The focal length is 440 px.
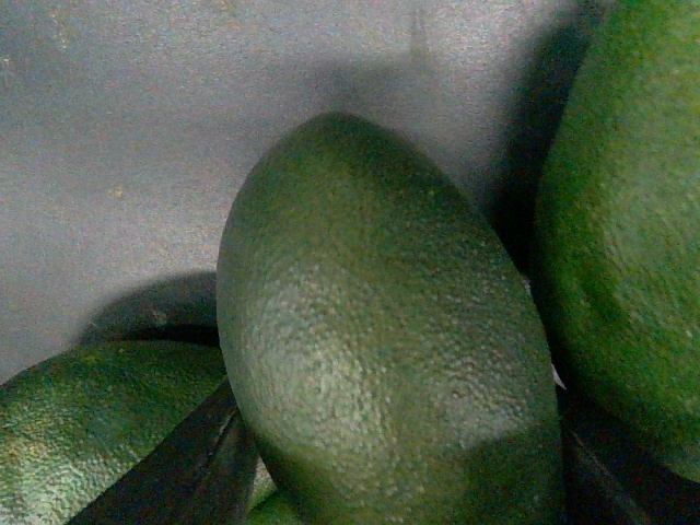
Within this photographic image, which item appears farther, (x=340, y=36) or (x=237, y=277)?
(x=340, y=36)

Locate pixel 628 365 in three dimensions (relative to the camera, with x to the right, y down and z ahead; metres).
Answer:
(0.044, 0.016, 0.069)

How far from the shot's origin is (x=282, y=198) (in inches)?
2.62

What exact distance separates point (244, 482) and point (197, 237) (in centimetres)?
6.3

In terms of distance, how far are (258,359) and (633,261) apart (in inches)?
2.26

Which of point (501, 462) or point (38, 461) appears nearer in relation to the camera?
point (501, 462)

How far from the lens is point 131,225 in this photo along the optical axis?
117 millimetres

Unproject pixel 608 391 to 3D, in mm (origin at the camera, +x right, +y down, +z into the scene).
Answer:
(44, 21, 74)

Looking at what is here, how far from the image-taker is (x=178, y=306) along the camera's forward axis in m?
0.126

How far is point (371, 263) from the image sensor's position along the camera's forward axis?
62mm

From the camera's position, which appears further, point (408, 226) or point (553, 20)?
point (553, 20)

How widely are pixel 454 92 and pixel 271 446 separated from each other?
0.082 m

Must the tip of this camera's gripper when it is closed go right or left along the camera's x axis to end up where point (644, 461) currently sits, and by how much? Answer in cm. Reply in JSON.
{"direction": "right", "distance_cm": 3.8}

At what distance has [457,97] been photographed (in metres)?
0.099

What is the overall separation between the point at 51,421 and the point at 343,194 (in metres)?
0.078

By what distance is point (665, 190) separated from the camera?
2.32 inches

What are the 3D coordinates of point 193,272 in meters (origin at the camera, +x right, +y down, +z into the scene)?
(-0.044, 0.001, 0.121)

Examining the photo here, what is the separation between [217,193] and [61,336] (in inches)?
2.82

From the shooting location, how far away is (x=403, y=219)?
0.209 ft

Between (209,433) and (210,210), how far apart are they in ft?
0.203

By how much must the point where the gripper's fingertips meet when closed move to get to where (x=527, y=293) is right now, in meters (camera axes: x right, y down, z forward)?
(0.021, -0.018, -0.029)

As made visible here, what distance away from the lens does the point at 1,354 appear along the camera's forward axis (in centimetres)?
13.8

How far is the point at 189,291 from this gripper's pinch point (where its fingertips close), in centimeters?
6.0

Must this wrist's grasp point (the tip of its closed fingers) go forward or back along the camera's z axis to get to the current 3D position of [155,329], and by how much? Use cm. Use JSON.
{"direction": "forward", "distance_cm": 2.9}

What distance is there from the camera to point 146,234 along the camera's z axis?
118 millimetres
